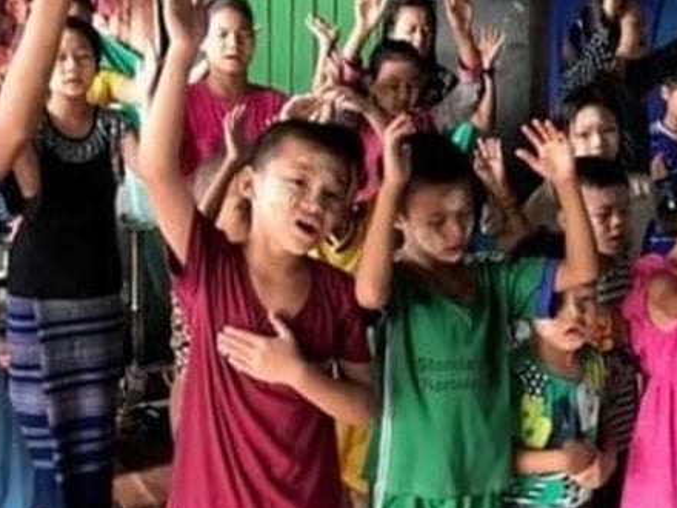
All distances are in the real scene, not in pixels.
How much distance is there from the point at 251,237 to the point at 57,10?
506 mm

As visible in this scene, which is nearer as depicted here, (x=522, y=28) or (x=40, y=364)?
(x=40, y=364)

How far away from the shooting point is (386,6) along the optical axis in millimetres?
3837

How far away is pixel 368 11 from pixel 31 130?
174 cm

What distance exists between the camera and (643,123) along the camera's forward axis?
3.44 m

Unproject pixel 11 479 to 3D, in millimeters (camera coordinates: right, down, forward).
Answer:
(-445, 307, 1525)

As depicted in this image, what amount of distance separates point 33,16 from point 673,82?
2.98m

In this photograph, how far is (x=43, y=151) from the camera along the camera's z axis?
9.07ft

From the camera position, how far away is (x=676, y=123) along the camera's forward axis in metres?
3.98

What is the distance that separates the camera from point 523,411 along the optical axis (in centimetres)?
207

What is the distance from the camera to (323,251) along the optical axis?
8.98 feet

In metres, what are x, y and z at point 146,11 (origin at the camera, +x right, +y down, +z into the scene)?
(-0.83, -1.05, 4.84)

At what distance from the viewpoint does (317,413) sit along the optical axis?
1.79 m

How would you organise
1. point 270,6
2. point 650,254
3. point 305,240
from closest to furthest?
point 305,240, point 650,254, point 270,6

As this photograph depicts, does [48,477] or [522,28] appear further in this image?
[522,28]

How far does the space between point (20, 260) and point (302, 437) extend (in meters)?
1.39

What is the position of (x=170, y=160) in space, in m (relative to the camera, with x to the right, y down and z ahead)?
(-0.25, -0.14, 1.69)

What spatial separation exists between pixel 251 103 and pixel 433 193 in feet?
4.18

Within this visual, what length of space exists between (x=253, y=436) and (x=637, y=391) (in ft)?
4.62

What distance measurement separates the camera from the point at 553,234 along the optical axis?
107 inches

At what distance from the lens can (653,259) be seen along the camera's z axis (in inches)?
93.2

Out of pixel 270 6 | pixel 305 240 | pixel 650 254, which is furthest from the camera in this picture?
pixel 270 6
